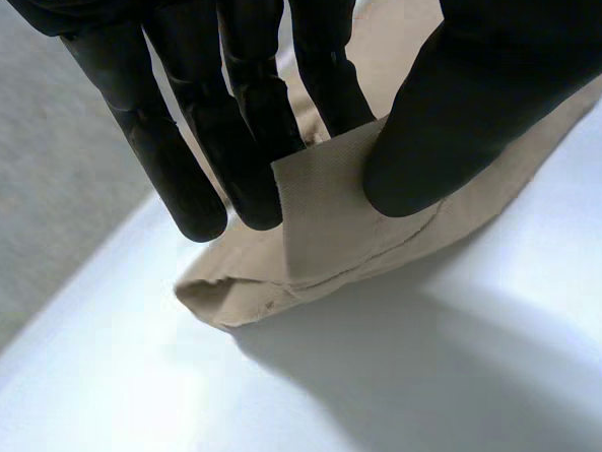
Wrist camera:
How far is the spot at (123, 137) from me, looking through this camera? Close to 67.2 centimetres.
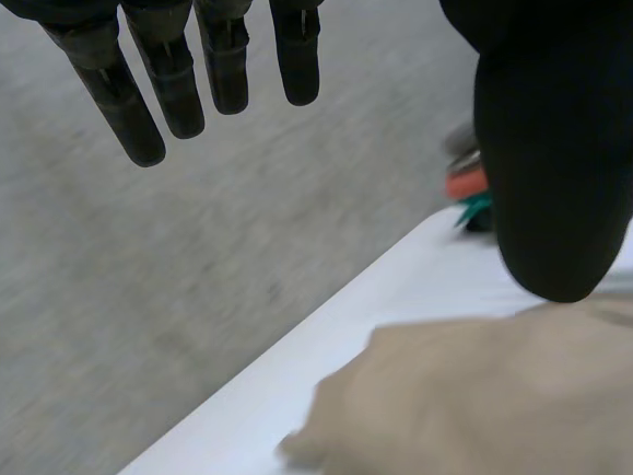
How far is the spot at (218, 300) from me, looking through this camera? Close to 67.3 centimetres.
